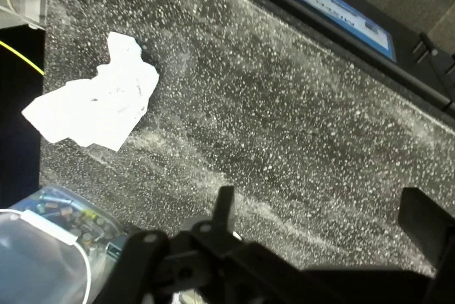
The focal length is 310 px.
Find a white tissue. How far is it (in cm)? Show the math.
Position in the image: (90, 112)
Opposite edges: (58, 141), (145, 63)
Apparent size = sqrt((145 - 58)^2 + (141 - 63)^2) = 117 px
True size ≈ 11.6 cm
Depth = focal length * true size / apparent size = 310 * 11.6 / 117 = 30.7 cm
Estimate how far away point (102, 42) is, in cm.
33.4
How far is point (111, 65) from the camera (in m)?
0.327
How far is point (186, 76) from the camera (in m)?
0.324
